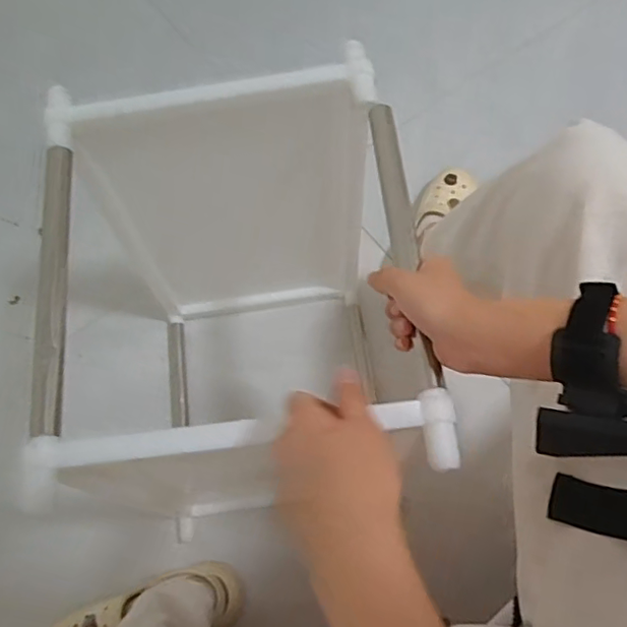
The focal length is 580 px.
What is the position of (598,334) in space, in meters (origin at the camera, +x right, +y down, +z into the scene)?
(0.156, 0.012, 0.322)

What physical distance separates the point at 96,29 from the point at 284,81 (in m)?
1.131

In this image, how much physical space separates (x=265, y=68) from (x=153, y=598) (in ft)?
3.945

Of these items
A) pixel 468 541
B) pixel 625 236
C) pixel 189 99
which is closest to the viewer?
pixel 625 236

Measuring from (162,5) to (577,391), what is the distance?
1.357 m

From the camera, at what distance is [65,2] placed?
134.3 centimetres

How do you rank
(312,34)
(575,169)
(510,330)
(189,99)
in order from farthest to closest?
(312,34)
(189,99)
(575,169)
(510,330)

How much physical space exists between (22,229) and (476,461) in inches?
32.83

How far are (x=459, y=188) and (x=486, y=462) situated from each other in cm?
42.4

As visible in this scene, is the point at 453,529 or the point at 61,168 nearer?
the point at 61,168

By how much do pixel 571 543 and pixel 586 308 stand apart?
0.493 feet

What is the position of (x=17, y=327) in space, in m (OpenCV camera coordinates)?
(-0.496, 0.024, 0.973)

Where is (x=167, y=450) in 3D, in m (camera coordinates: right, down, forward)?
(-0.100, 0.094, 0.396)

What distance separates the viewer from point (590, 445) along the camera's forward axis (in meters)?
0.347

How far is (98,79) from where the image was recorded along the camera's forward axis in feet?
4.883

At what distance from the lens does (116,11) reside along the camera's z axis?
1424 millimetres

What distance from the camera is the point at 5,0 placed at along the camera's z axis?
1.316m

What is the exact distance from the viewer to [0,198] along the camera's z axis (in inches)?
38.80

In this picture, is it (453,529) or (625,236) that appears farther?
(453,529)

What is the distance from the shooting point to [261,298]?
90.0 centimetres

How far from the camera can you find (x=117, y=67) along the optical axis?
59.44 inches

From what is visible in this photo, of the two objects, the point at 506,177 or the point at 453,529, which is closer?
the point at 506,177

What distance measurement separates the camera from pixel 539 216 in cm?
48.6
